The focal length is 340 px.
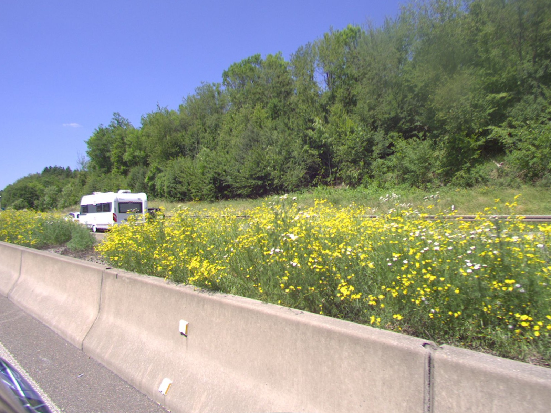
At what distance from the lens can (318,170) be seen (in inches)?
1575

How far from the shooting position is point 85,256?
6315mm

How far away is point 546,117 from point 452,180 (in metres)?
9.68

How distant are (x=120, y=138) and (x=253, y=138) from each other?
40.2 meters

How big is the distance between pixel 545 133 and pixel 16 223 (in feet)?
96.4

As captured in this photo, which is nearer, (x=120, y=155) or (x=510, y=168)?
(x=510, y=168)

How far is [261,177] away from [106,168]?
183ft

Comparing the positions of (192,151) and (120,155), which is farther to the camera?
(120,155)

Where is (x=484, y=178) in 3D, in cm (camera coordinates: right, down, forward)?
(1589, -209, 2575)

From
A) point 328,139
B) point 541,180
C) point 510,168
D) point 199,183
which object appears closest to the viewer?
point 541,180

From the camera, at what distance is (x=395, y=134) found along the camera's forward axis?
1337 inches

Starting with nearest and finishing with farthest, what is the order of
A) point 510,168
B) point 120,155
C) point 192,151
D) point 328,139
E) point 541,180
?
point 541,180, point 510,168, point 328,139, point 192,151, point 120,155

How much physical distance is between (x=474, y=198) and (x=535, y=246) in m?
25.1

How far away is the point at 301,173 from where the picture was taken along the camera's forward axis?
38.8 meters

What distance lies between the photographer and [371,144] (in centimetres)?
3837

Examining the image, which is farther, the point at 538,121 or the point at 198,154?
the point at 198,154

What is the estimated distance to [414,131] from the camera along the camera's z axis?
42061 millimetres

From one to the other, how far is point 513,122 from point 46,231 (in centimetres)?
3391

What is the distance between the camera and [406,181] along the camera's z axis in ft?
105

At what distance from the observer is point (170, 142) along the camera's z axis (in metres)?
60.2

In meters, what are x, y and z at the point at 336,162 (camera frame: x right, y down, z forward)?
(7.00, -4.87, 38.97)

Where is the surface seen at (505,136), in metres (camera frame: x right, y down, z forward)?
(17.96, -5.31, 26.36)

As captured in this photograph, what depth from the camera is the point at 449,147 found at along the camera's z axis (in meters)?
27.8
